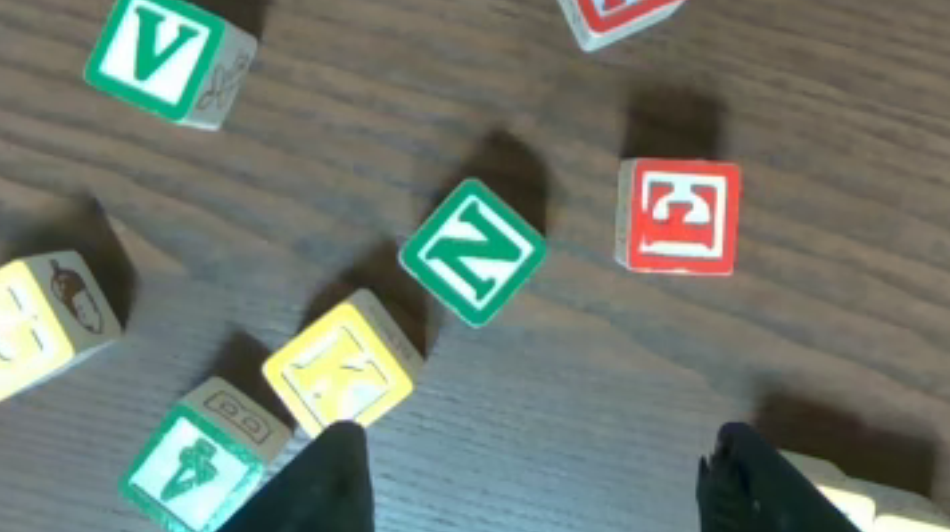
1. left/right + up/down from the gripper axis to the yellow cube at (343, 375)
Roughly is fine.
5 cm left and 8 cm down.
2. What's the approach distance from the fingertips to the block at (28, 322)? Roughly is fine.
12 cm.
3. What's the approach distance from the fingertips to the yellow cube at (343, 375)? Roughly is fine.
11 cm.
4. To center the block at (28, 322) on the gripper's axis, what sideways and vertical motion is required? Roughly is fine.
13 cm left and 7 cm down.
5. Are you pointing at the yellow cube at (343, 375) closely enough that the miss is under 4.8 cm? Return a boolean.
False
